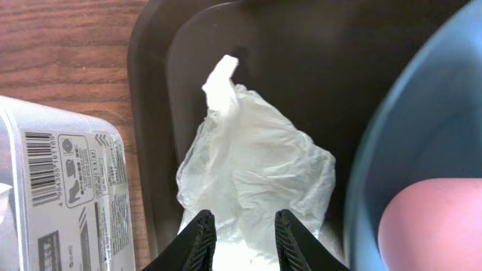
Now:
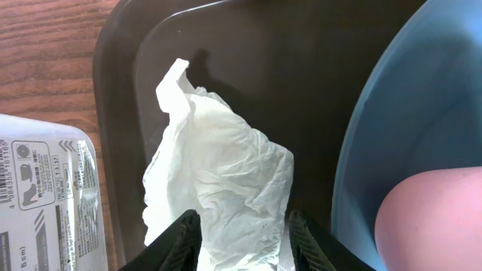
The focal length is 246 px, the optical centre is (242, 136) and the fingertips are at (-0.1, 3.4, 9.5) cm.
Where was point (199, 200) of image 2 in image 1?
[239, 200]
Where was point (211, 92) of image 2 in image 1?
[251, 91]
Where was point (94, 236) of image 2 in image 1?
[125, 233]
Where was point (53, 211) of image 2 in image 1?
[92, 208]
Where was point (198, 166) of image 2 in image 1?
[241, 166]
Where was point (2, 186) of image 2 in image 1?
[52, 183]
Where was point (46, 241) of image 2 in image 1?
[88, 239]
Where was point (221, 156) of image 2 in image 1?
[267, 157]
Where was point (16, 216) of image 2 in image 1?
[64, 214]
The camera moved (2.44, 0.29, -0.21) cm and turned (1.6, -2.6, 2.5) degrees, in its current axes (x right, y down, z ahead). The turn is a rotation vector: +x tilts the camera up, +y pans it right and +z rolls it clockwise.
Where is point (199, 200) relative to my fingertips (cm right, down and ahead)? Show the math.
In image 1: (239, 200)
Lens distortion: small
Without the rotation = (239, 200) rotated by (-1.6, 2.6, -2.5) degrees = (253, 207)
Disparity in x = 253 - 199 = 54 px
Pixels from centre = 253 - 242 = 11 px
Depth = (focal length * move right - pixels from centre * move ahead) / disparity = (246 * 2.44 - 11 * (-0.21)) / 54 = (600.24 - (-2.31)) / 54 = 602.55 / 54 = 11.2 cm
Right of the camera = (x - centre x) * depth / focal length = (199 - 242) * 11.2 / 246 = -2.0 cm
Down from the camera = (y - centre y) * depth / focal length = (200 - 136) * 11.2 / 246 = 2.9 cm
Offset = (right, down, depth) - fingertips = (-2.0, 2.9, 11.2) - (-0.1, 3.4, 9.5) = (-1.9, -0.5, 1.7) cm
If I closed now, would that point be between the fingertips? no
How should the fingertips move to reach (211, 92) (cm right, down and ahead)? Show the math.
In image 1: (251, 91)
Lens distortion: small
Without the rotation = (251, 91) rotated by (-1.6, 2.6, -2.5) degrees = (260, 97)
Disparity in x = 260 - 211 = 49 px
Pixels from centre = 260 - 242 = 18 px
Depth = (focal length * move right - pixels from centre * move ahead) / disparity = (246 * 2.44 - 18 * (-0.21)) / 49 = (600.24 - (-3.78)) / 49 = 604.02 / 49 = 12.3 cm
Right of the camera = (x - centre x) * depth / focal length = (211 - 242) * 12.3 / 246 = -1.6 cm
Down from the camera = (y - centre y) * depth / focal length = (92 - 136) * 12.3 / 246 = -2.2 cm
Offset = (right, down, depth) - fingertips = (-1.6, -2.2, 12.3) - (-0.1, 3.4, 9.5) = (-1.5, -5.6, 2.8) cm
If I closed now, would that point be between the fingertips? no
